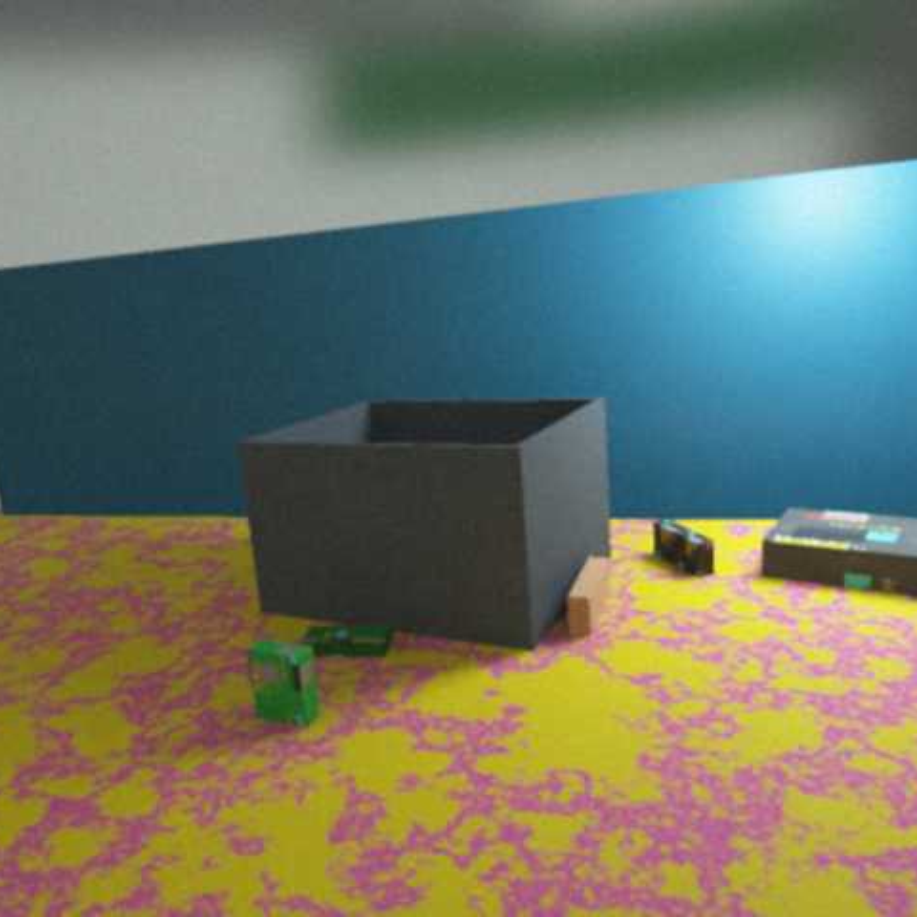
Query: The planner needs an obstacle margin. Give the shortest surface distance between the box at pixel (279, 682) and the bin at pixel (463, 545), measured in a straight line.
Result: About 0.184 metres
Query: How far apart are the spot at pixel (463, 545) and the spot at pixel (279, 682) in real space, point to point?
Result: About 0.238 metres
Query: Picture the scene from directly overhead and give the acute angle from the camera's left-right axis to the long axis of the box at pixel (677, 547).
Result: About 71 degrees
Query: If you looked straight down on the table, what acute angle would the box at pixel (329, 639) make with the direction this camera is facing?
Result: About 82 degrees
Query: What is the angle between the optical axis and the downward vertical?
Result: About 78 degrees
